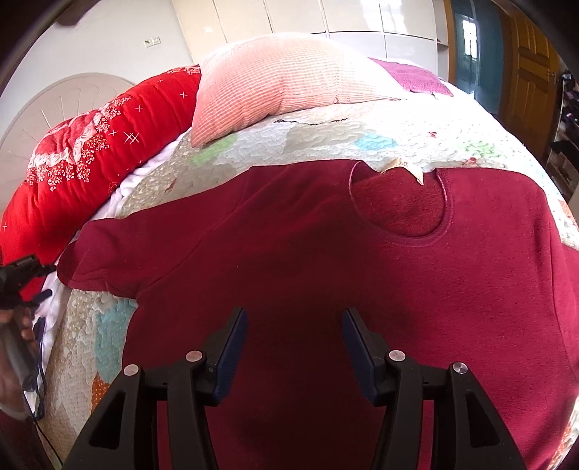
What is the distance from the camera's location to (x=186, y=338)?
131 mm

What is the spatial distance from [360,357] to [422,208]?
137 mm

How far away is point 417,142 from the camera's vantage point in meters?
0.23

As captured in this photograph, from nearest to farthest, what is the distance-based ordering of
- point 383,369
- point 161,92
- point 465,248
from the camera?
point 383,369, point 465,248, point 161,92

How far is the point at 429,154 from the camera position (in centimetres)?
21.0

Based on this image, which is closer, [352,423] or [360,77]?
[352,423]

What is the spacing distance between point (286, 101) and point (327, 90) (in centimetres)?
7.6

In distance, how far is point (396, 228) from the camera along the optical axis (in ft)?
0.50

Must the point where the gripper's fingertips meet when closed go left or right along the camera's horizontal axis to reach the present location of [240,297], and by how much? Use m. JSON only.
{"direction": "left", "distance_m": 0.035}

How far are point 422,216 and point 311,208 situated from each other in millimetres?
91

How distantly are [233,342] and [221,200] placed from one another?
0.548 ft

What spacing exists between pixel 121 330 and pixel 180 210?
0.14 meters

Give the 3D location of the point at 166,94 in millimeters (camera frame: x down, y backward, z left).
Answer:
(-391, -366, 299)

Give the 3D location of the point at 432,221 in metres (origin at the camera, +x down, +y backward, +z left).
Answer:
(-0.028, -0.149, -0.112)

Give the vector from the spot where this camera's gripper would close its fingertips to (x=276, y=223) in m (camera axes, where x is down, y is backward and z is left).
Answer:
(-0.063, -0.049, 0.013)

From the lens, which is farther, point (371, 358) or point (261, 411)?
point (261, 411)

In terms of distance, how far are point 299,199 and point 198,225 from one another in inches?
3.93

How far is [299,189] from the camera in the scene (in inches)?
7.79

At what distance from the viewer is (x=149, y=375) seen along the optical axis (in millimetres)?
62

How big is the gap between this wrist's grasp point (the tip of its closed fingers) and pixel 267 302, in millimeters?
19

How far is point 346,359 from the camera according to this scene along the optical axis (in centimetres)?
10.9

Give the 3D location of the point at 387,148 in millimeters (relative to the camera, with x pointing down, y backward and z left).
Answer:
(-132, -228, -117)

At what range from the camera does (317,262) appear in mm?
148

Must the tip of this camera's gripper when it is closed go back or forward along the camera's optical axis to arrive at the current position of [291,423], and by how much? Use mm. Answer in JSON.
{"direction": "back", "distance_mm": 36}

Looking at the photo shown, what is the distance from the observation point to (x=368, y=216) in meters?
0.16

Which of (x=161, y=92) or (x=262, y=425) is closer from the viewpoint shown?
(x=262, y=425)

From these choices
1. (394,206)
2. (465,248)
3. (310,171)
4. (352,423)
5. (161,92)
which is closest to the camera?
(352,423)
